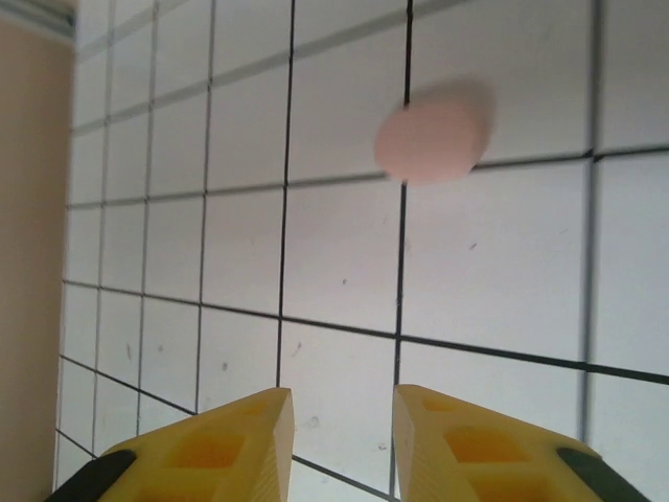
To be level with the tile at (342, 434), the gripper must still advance 0.13 m.
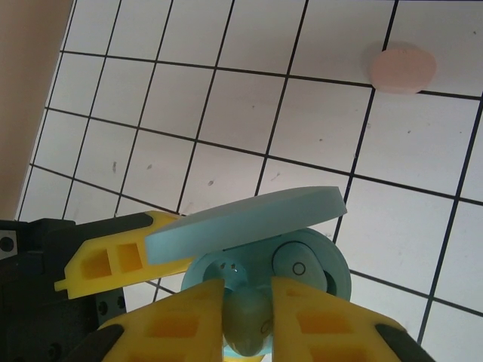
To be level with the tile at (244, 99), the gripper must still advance 0.32 m.
